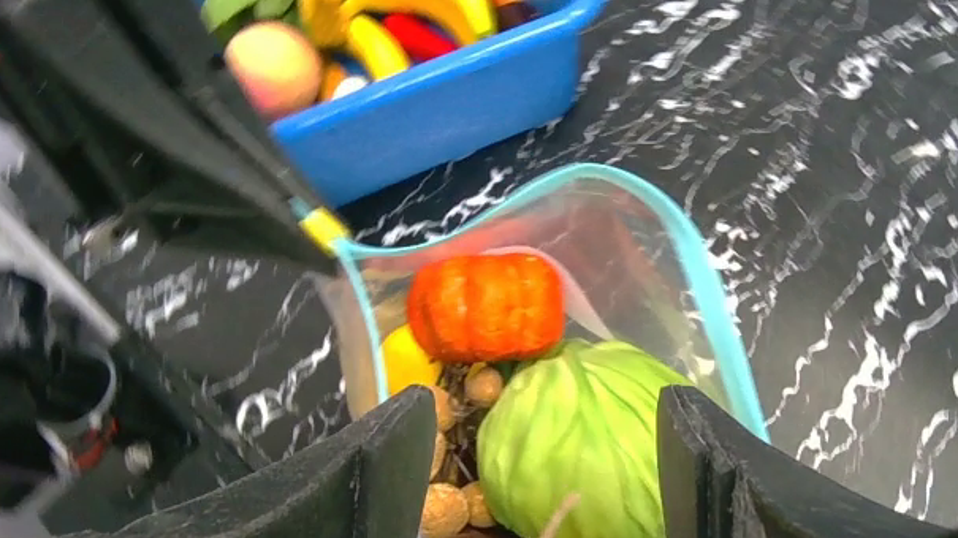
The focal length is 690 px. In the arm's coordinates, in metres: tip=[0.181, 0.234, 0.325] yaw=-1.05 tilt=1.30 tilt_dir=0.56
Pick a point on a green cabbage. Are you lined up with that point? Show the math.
Green cabbage: at (575, 437)
Going straight down, the gripper lands at: (584, 483)
Error right in the image ≈ -0.003 m
Error up in the image ≈ 0.015 m
Image right, in the arm's axes = (cos(yaw), sin(yaw)) = (cos(-1.05), sin(-1.05)) = (0.498, -0.867)
Image up, in the arm's axes = (-sin(yaw), cos(yaw)) = (0.867, 0.498)
Move = error right * image right + error up * image up = -0.003 * (0.498, -0.867) + 0.015 * (0.867, 0.498) = (0.012, 0.010) m
Goal = tip + move = (0.181, 0.234) + (0.012, 0.010) = (0.193, 0.244) m
Distance to move = sqrt(0.012^2 + 0.010^2) = 0.016 m
Lined up (within 0.02 m)? 0.016 < 0.02, so yes
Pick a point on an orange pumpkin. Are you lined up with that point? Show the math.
Orange pumpkin: at (485, 307)
Going straight down, the gripper lands at: (584, 483)
Error right in the image ≈ -0.041 m
Error up in the image ≈ 0.074 m
Image right, in the arm's axes = (cos(yaw), sin(yaw)) = (cos(-1.05), sin(-1.05)) = (0.498, -0.867)
Image up, in the arm's axes = (-sin(yaw), cos(yaw)) = (0.867, 0.498)
Move = error right * image right + error up * image up = -0.041 * (0.498, -0.867) + 0.074 * (0.867, 0.498) = (0.044, 0.072) m
Goal = tip + move = (0.181, 0.234) + (0.044, 0.072) = (0.225, 0.306) m
Distance to move = sqrt(0.044^2 + 0.072^2) = 0.084 m
Lined up (within 0.02 m)? 0.084 >= 0.02, so no
